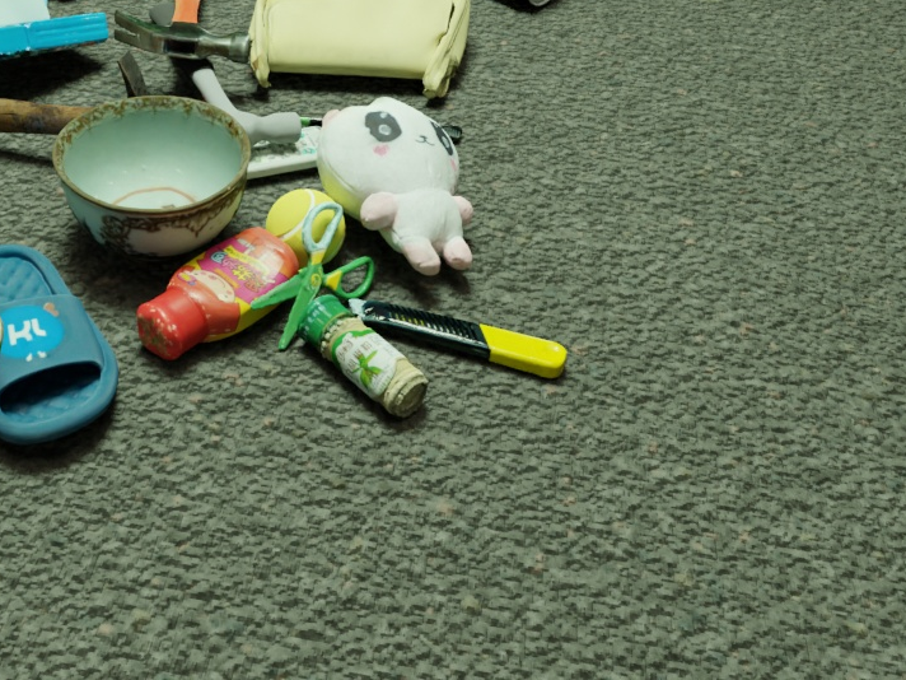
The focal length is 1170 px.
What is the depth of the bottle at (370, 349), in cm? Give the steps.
Edges: (309, 308), (422, 406)
Actual span: about 11.1 cm
Apparent span = sqrt((422 - 309)^2 + (406 - 308)^2) = 150 px
Distance = focal length * actual span / apparent span = 1170 * 11.1 / 150 = 86.6 cm
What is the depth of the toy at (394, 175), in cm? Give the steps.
Edges: (412, 106), (413, 268)
Actual span: about 13.6 cm
Apparent span = sqrt((413 - 412)^2 + (268 - 106)^2) = 162 px
Distance = focal length * actual span / apparent span = 1170 * 13.6 / 162 = 98.2 cm
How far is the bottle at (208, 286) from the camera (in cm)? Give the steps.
Edges: (142, 344), (290, 248)
Actual span: about 13.7 cm
Apparent span = sqrt((290 - 142)^2 + (344 - 248)^2) = 176 px
Distance = focal length * actual span / apparent span = 1170 * 13.7 / 176 = 91.1 cm
